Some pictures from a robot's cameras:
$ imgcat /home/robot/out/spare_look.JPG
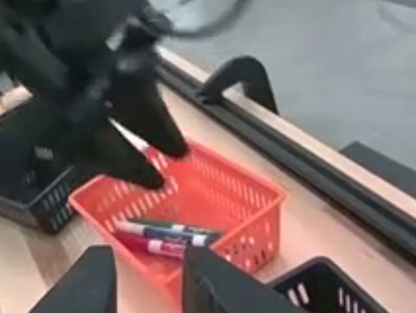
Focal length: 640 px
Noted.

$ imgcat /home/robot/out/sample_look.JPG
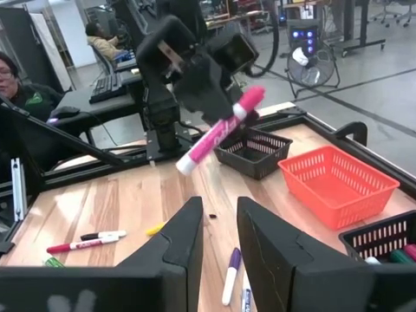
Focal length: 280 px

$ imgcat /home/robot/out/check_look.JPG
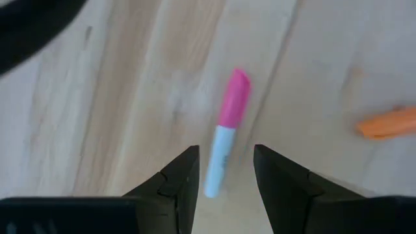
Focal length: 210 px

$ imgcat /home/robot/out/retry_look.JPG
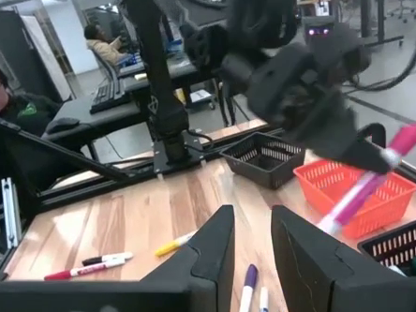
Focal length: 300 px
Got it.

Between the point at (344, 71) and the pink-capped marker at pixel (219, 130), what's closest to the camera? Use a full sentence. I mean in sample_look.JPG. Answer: Of the pink-capped marker at pixel (219, 130) and the point at (344, 71), the one nearer the lens is the pink-capped marker at pixel (219, 130).
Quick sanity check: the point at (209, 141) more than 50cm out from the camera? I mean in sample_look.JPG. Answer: No
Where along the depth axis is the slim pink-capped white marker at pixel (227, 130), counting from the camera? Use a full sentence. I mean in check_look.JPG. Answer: The slim pink-capped white marker at pixel (227, 130) has a depth from the camera of 14.1cm.
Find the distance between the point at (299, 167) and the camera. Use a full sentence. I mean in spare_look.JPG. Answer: The camera sees the point at (299, 167) at a depth of 54.6cm.
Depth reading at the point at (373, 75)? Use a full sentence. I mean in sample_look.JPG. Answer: The distance between the lens and the point at (373, 75) is 338.9cm.
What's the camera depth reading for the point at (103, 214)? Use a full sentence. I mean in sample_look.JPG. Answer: The distance from the camera to the point at (103, 214) is 57.3cm.
